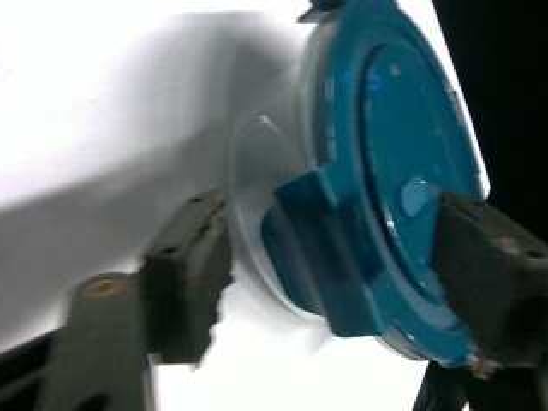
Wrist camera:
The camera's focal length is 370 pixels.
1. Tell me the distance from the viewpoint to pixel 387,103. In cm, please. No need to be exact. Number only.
13
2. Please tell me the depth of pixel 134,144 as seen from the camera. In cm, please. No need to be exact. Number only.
13
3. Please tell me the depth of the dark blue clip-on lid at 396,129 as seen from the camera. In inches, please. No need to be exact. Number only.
5
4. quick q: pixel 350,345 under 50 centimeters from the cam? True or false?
True
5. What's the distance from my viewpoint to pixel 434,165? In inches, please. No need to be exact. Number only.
6
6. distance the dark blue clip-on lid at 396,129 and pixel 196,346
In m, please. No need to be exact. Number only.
0.10
